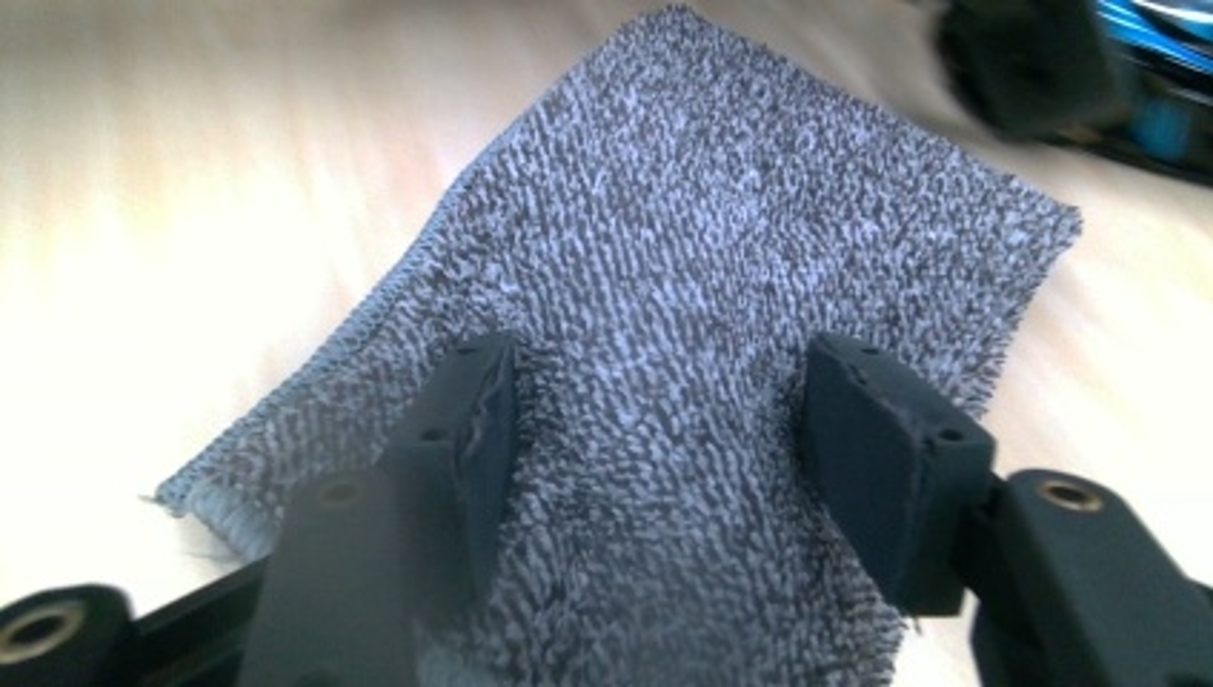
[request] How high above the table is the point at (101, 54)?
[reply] 0.0 centimeters
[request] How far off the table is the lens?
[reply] 11.7 centimeters
